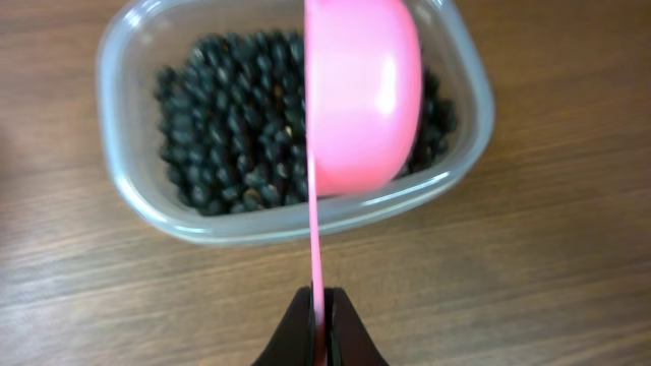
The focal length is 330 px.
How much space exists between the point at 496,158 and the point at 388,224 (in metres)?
0.090

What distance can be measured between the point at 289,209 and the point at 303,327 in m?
0.062

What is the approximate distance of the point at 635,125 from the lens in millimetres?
237

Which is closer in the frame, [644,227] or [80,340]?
[80,340]

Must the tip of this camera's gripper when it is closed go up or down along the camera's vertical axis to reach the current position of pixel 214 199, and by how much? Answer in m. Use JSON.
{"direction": "up", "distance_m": 0.027}

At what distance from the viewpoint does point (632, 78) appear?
24.8 cm

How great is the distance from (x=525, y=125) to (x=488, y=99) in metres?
0.112

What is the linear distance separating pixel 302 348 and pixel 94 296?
0.169m

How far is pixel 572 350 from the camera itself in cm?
19.1

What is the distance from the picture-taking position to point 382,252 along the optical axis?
0.645 feet

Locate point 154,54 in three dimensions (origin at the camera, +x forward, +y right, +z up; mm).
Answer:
(152, -78, 59)

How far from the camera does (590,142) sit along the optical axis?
23.0cm

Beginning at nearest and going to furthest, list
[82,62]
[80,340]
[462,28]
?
1. [462,28]
2. [80,340]
3. [82,62]

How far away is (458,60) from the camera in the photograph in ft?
0.493

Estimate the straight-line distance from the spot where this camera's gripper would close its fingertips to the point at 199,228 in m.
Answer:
0.054

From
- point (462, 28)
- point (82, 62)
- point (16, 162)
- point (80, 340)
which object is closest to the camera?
point (462, 28)

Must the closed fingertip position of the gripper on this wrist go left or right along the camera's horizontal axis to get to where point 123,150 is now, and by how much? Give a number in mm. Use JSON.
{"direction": "left", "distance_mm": 76}

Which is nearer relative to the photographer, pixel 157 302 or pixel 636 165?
pixel 157 302

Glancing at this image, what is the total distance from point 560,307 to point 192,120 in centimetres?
23.4

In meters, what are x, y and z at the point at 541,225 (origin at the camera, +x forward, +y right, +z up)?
(0.210, 0.141, -0.028)

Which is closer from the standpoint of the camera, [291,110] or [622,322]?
[291,110]

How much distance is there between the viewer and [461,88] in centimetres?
15.1

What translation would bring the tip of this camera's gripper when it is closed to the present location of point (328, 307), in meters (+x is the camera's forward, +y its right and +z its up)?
(-0.014, 0.002, 0.004)

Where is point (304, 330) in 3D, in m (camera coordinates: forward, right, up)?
(0.068, -0.004, -0.031)

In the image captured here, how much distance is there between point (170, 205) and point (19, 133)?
0.482 ft

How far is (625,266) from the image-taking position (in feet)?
0.682

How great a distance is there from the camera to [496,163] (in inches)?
8.63
